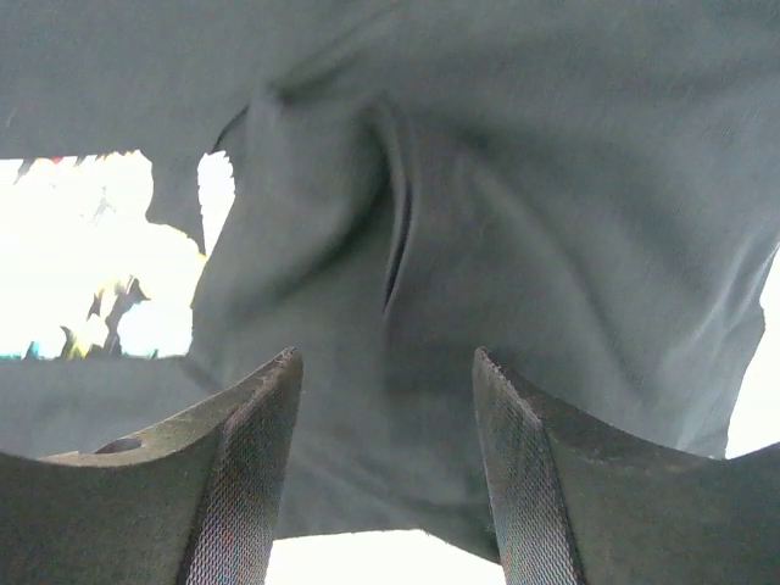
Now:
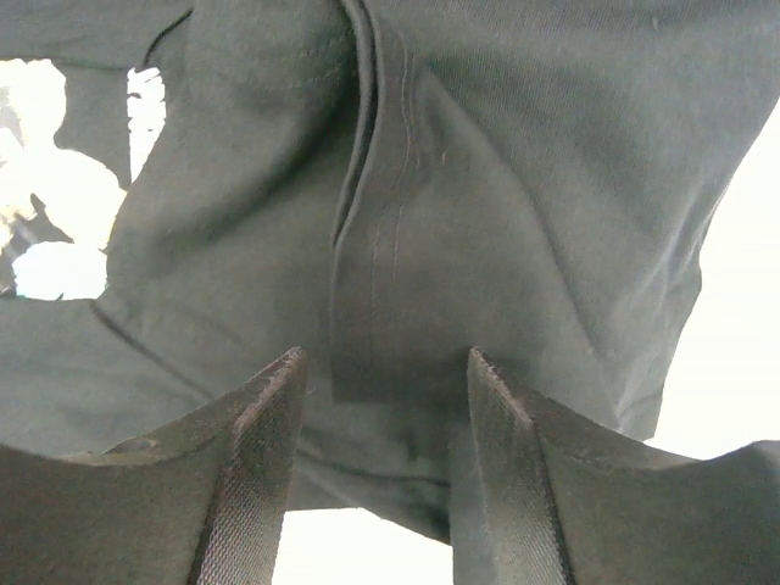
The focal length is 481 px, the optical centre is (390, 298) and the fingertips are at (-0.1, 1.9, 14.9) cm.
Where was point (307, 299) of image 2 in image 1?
[366, 349]
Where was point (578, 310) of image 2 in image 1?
[626, 364]
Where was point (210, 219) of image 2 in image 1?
[277, 281]
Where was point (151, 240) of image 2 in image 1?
[229, 299]
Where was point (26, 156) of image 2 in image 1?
[124, 231]
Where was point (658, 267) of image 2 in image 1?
[712, 314]
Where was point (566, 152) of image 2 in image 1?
[604, 217]
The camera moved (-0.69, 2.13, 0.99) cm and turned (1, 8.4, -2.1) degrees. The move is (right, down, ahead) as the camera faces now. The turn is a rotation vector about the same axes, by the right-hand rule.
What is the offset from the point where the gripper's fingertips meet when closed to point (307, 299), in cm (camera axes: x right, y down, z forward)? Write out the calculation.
Same point in image 1: (366, 349)
Lens distortion: small
Without the rotation = (366, 349) rotated by (-1, -8.4, 2.1) degrees = (292, 356)
Disparity in y = 356 - 299 = 57 px
Pixels from centre = 356 - 298 = 58 px
Depth = (focal length * move down - pixels from centre * move ahead) / disparity = (481 * 2.13 - 58 * 0.99) / 57 = (1024.53 - 57.42) / 57 = 967.11 / 57 = 17.0 cm
Right of the camera = (x - centre x) * depth / focal length = (307 - 390) * 17.0 / 481 = -2.9 cm
Down from the camera = (y - centre y) * depth / focal length = (299 - 298) * 17.0 / 481 = 0.0 cm
From the fingertips = (right, down, depth) - fingertips = (-2.9, 0.0, 17.0) - (-0.1, 1.9, 14.9) = (-2.8, -1.9, 2.1) cm
Is that point where the fingertips would close? no
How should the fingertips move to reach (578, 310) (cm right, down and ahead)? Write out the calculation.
Same point in image 1: (626, 364)
Lens distortion: small
Without the rotation = (626, 364) rotated by (-1, -8.4, 2.1) degrees = (542, 375)
Disparity in y = 375 - 310 = 65 px
Pixels from centre = 375 - 298 = 77 px
Depth = (focal length * move down - pixels from centre * move ahead) / disparity = (481 * 2.13 - 77 * 0.99) / 65 = (1024.53 - 76.23) / 65 = 948.3 / 65 = 14.6 cm
Right of the camera = (x - centre x) * depth / focal length = (578 - 390) * 14.6 / 481 = 5.7 cm
Down from the camera = (y - centre y) * depth / focal length = (310 - 298) * 14.6 / 481 = 0.4 cm
From the fingertips = (right, down, depth) - fingertips = (5.7, 0.4, 14.6) - (-0.1, 1.9, 14.9) = (5.8, -1.5, -0.3) cm
Is that point where the fingertips would close? no
